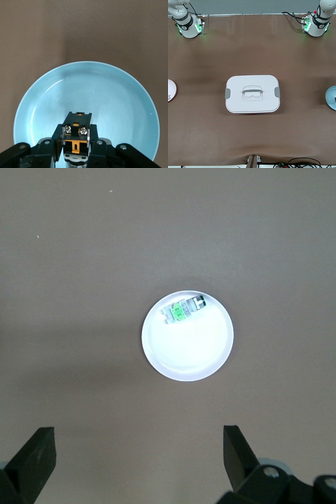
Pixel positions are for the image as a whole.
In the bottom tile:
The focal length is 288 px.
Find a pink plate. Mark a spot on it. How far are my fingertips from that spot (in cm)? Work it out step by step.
Where the fingertips would meet: at (138, 432), depth ≈ 16.4 cm
Pink plate: at (189, 353), depth ≈ 59.4 cm
Ahead = object depth − fingertip depth = 59.4 − 16.4 = 43.0 cm
Right of the fingertips ≈ 7.6 cm
Down from the fingertips ≈ -0.6 cm
Straight-line distance = √(ahead² + right² + down²) = √(43.0² + 7.6² + (-0.6)²) = 43.7 cm
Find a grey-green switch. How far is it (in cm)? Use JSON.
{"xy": [183, 310], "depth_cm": 55.3}
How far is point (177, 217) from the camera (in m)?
0.559
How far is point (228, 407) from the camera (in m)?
0.613
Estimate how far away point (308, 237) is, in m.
0.570
